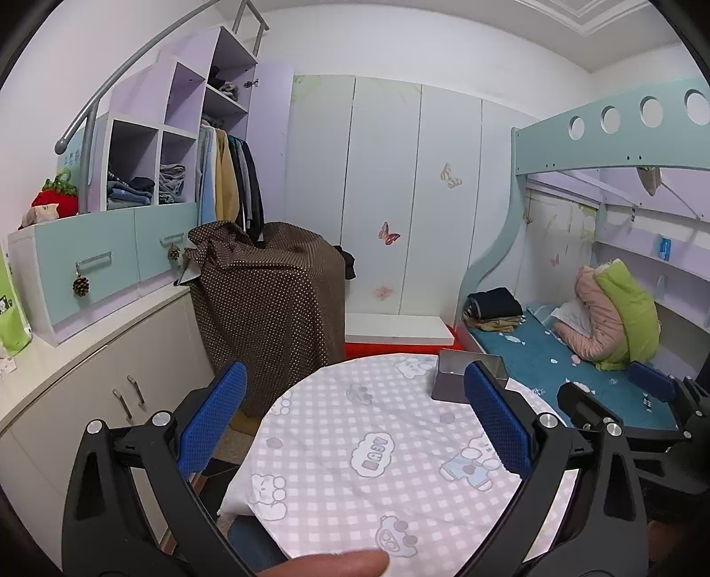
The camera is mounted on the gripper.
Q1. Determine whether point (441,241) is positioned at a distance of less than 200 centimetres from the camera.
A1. yes

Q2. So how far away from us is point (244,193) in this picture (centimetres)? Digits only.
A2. 123.4

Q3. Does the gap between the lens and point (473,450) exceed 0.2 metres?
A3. yes

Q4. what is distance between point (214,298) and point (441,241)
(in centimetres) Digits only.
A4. 126.2

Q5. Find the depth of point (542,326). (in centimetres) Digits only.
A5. 144.5

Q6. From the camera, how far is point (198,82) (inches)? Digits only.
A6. 30.8

